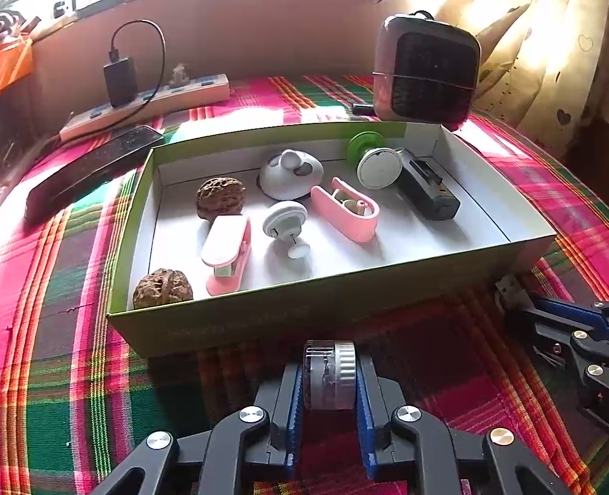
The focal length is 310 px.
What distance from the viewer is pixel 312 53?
496mm

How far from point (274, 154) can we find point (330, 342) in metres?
0.16

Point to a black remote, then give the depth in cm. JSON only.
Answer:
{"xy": [89, 170], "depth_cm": 23.1}

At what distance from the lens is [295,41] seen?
47.3 cm

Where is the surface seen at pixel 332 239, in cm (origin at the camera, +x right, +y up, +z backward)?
(1.7, 0.5, -17.8)

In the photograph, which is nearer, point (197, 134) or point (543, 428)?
point (543, 428)

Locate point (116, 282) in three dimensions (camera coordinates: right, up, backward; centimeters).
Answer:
(-7.9, -1.2, -11.0)

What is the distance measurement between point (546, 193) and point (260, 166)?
0.956ft

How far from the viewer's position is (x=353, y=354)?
0.349 ft

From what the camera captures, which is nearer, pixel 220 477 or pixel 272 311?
pixel 220 477

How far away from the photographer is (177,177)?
215mm

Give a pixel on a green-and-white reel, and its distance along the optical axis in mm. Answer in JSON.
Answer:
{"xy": [374, 159], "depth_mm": 197}

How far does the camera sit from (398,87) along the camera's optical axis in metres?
0.28

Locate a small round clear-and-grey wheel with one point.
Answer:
(329, 379)

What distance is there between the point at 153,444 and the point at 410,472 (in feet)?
0.21

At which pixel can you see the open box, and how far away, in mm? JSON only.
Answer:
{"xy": [327, 313], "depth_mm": 129}

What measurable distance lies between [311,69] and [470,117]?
303 millimetres

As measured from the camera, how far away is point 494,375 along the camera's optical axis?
0.386ft

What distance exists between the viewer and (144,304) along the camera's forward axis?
0.11 m

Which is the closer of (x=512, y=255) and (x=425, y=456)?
(x=425, y=456)

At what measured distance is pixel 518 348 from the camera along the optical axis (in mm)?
127
